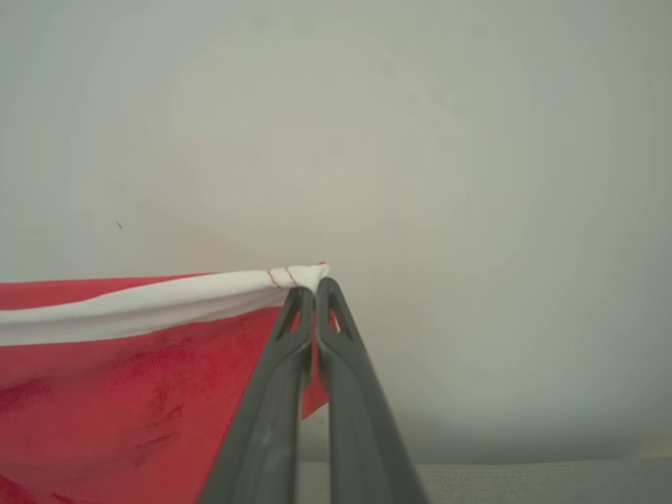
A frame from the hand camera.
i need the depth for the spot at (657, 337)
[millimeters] 337 millimeters
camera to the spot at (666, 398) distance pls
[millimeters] 375 millimeters
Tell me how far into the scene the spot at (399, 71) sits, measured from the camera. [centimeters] 26.7 centimeters
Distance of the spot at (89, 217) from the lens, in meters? 0.349 meters
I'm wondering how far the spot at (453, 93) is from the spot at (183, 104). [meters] 0.223 meters
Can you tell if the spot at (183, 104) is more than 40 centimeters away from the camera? nope
